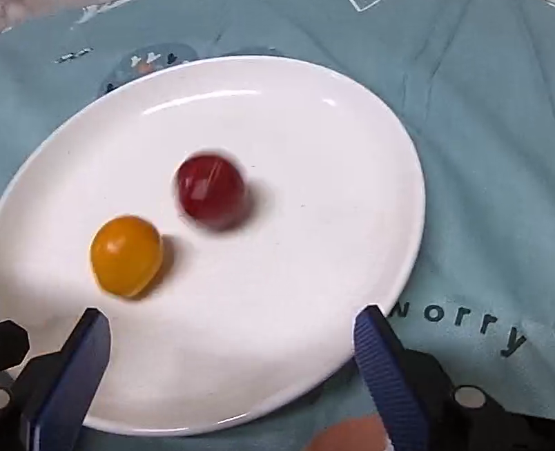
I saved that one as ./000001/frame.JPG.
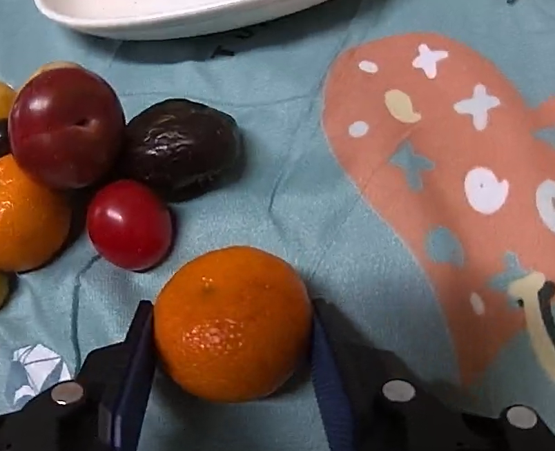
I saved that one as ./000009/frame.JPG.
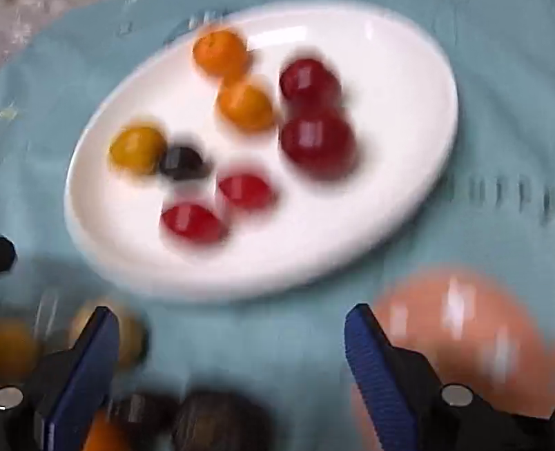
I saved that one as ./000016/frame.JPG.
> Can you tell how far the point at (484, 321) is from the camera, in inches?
6.6
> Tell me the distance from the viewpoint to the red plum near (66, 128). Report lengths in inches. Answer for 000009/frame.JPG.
4.6
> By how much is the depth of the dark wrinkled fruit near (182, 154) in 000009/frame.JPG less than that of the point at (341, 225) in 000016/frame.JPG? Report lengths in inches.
3.0
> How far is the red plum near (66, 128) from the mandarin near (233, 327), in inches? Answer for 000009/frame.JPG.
3.1
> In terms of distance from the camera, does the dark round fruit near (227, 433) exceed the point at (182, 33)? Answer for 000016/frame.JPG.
no
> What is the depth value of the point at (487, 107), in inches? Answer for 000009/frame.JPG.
5.8
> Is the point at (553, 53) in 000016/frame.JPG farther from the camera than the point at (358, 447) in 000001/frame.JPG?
yes
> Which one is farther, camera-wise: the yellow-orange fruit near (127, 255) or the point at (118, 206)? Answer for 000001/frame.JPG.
point at (118, 206)
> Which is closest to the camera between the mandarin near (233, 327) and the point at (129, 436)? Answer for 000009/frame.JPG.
point at (129, 436)
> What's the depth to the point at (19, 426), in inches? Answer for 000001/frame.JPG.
2.5
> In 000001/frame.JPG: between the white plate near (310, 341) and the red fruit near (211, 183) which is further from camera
red fruit
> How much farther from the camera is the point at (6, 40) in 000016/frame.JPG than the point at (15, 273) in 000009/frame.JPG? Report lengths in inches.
31.6
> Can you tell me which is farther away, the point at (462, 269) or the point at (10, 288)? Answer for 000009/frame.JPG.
point at (10, 288)
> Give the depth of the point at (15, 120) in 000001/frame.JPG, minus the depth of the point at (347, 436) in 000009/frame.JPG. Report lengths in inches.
10.9
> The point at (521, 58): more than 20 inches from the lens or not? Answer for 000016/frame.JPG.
no
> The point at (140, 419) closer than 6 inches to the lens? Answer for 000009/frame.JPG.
yes
